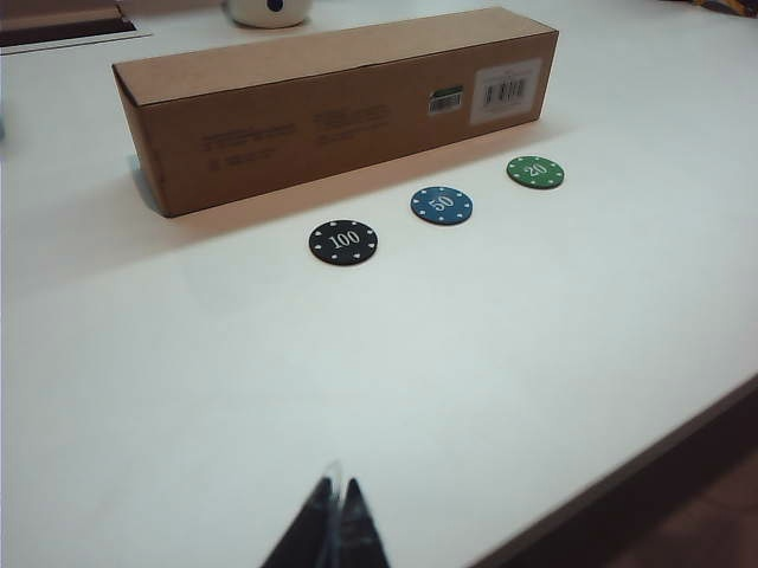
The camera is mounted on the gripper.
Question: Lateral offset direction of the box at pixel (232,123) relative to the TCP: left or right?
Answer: Left for the box.

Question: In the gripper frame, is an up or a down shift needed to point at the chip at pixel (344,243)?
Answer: It's down in the gripper's frame.

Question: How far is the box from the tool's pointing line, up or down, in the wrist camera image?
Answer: 13 millimeters up.

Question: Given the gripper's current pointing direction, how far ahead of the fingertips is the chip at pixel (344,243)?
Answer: 210 millimeters in the pointing direction.

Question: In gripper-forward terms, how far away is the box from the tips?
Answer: Something like 239 millimeters.

